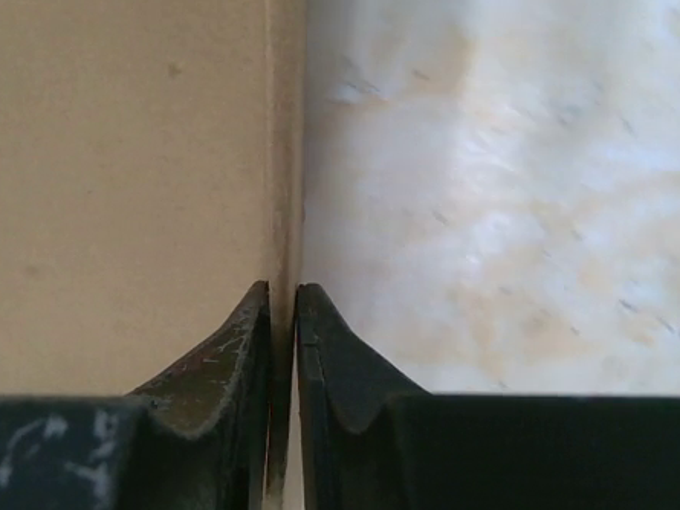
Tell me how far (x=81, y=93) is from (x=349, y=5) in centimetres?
7.4

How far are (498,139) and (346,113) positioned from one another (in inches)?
1.63

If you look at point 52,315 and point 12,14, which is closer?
point 12,14

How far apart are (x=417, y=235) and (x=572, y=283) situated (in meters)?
0.047

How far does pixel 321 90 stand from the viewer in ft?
0.516

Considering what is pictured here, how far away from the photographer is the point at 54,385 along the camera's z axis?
0.186 metres

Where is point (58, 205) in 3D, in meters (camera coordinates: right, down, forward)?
(-0.080, -0.014, 0.164)

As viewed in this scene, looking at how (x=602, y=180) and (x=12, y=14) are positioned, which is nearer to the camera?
(x=12, y=14)

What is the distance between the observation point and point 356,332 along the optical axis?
0.183 meters

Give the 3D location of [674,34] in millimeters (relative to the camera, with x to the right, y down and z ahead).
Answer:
(84, -55, 152)

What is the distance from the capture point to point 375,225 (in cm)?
17.1

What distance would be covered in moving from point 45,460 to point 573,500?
28mm

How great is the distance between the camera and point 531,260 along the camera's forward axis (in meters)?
0.174

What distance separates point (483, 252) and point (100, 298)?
11.3 cm

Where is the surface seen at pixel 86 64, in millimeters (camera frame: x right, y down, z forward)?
(-67, -50, 150)

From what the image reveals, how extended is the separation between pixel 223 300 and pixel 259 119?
0.175 feet

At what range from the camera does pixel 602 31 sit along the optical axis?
15.2cm

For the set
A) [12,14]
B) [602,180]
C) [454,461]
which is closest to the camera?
[454,461]

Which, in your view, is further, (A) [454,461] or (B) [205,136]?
(B) [205,136]

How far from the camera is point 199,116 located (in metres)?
0.155

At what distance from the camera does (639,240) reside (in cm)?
17.2

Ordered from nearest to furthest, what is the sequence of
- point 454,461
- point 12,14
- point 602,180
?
point 454,461
point 12,14
point 602,180

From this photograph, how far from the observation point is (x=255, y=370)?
102 mm
